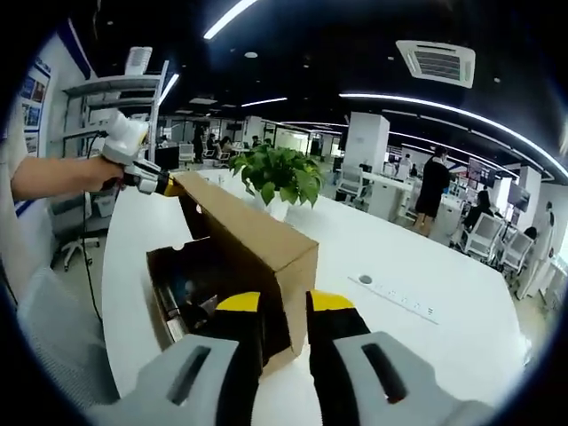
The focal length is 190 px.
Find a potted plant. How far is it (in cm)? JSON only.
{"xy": [280, 177], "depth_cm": 65.3}
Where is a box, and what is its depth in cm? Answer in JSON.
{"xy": [277, 268], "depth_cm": 10.0}
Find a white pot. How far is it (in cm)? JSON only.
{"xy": [277, 209], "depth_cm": 74.4}
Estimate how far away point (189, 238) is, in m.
0.533
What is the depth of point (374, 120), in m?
4.625
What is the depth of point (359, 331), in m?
0.062
